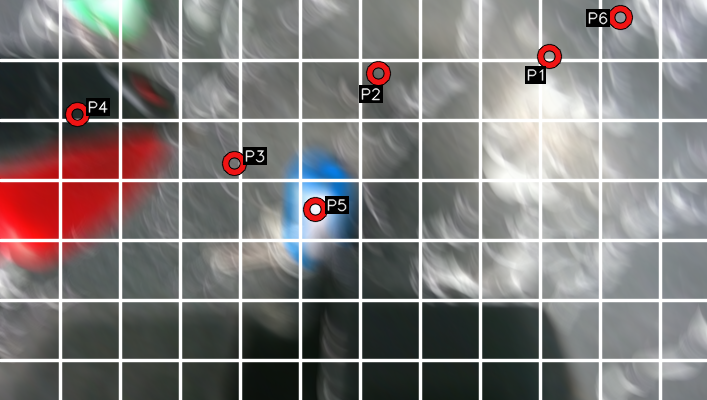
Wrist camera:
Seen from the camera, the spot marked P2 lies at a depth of 13.1cm.
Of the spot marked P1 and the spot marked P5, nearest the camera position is the spot marked P1.
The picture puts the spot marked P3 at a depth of 15.5cm.
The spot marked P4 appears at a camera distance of 6.9cm.
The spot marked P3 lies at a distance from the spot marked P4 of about 8.6cm.
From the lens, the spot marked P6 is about 10.9cm away.
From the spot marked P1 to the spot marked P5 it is 9.8cm.
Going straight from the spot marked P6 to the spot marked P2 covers 7.6cm.
